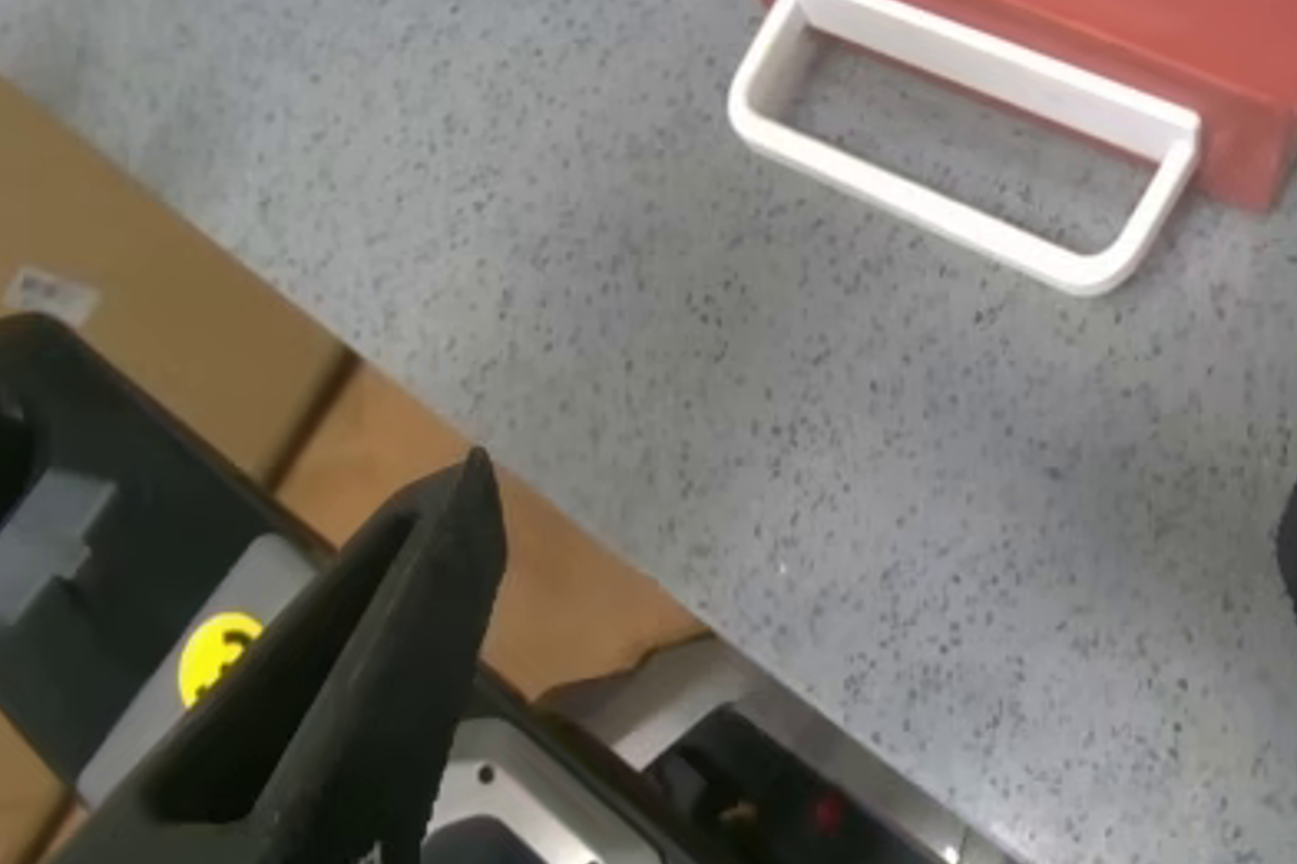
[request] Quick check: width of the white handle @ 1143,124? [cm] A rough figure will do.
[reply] Around 6 centimeters across.
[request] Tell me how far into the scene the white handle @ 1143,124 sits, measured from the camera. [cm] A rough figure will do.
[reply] 31 centimeters, roughly.
